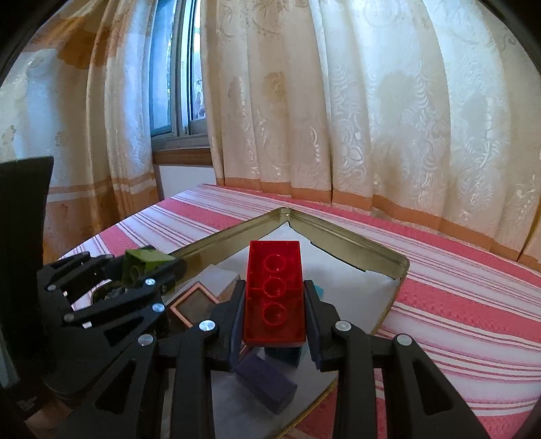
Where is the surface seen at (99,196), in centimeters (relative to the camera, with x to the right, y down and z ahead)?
(-91.9, -19.4, 80.3)

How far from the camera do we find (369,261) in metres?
0.235

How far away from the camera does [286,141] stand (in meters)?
0.423

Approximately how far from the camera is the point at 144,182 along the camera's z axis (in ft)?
2.483

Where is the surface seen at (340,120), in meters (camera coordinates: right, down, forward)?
(0.123, -0.205, 0.324)

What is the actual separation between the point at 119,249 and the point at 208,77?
0.464 m

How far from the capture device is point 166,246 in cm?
31.3

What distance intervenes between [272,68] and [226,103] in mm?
151

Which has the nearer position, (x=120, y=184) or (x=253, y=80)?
(x=253, y=80)

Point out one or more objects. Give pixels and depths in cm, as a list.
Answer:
- gold tin (355, 241): 24.4 cm
- purple block (265, 382): 10.3 cm
- green brick (145, 262): 13.4 cm
- red brick (275, 294): 10.9 cm

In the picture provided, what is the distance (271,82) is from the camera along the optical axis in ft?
1.176

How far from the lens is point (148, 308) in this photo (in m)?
0.095

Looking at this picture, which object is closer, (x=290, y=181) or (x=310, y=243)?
(x=310, y=243)

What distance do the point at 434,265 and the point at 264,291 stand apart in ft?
0.973

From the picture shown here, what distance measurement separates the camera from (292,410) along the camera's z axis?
111 millimetres

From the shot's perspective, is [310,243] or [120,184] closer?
[310,243]

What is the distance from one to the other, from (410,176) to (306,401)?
38.6cm

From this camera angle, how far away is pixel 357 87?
0.278 metres
